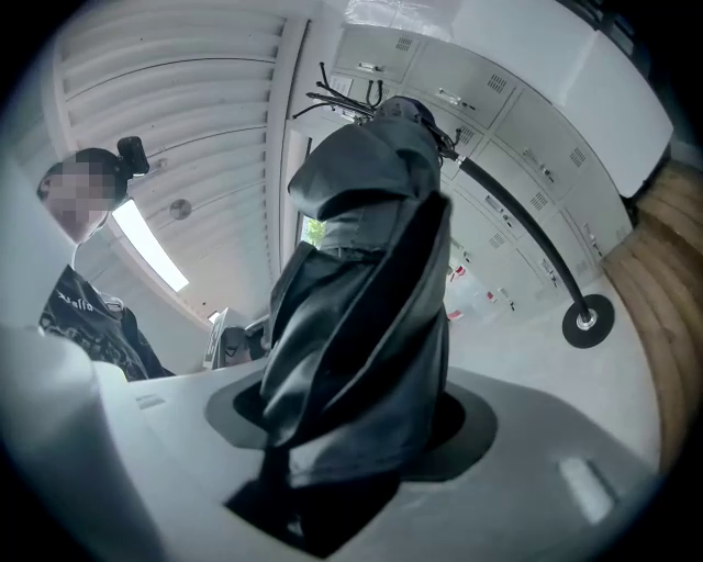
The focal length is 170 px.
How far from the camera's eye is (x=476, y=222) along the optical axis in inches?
27.06

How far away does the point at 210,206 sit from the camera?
1.535 m

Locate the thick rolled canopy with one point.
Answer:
[361, 295]

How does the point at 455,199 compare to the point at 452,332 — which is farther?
the point at 452,332

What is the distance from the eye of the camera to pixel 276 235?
2.706 m

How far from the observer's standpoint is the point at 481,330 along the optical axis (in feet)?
3.477

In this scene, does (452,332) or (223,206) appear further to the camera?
(223,206)

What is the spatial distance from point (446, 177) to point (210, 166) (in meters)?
2.100

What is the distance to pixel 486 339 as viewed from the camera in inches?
38.68

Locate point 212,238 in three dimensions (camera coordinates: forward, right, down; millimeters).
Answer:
(1836, -1835, -528)

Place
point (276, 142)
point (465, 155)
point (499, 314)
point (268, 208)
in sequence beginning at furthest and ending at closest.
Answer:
1. point (268, 208)
2. point (276, 142)
3. point (499, 314)
4. point (465, 155)

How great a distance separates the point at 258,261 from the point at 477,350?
3564mm

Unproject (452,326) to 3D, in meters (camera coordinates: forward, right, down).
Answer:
(1.367, 0.958, 0.453)

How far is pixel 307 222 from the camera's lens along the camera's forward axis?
272.2cm

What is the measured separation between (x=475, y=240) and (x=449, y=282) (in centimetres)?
50.1

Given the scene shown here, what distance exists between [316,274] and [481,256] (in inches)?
39.61

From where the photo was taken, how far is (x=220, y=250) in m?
2.074

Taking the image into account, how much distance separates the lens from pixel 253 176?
69.71 inches
